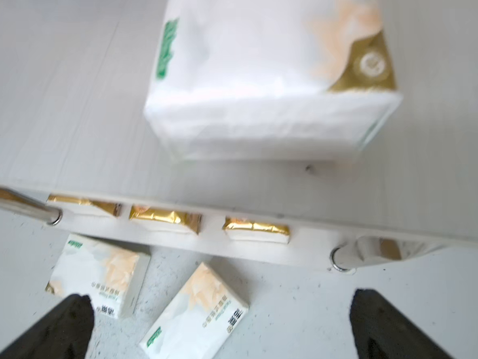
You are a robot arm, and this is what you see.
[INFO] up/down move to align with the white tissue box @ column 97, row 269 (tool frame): down: 25.3cm
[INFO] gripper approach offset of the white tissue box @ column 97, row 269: 24.4cm
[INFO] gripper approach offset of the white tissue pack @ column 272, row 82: 2.9cm
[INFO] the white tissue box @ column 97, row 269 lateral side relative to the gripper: left
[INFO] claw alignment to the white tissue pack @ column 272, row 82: right: 1.8cm and up: 6.8cm
